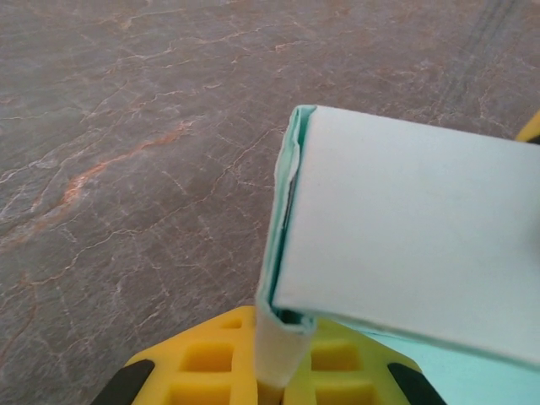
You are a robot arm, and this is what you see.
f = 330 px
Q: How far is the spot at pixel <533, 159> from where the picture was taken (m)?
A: Estimated at 0.064 m.
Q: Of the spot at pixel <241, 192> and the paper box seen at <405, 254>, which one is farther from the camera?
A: It would be the spot at pixel <241, 192>.
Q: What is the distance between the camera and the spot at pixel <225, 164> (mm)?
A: Approximately 194 mm.
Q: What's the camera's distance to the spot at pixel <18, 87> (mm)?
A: The depth is 219 mm.
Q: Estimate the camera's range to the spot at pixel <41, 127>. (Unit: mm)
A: It's 196 mm away.
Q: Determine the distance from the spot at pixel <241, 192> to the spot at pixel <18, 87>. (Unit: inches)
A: Estimated: 6.8 in.
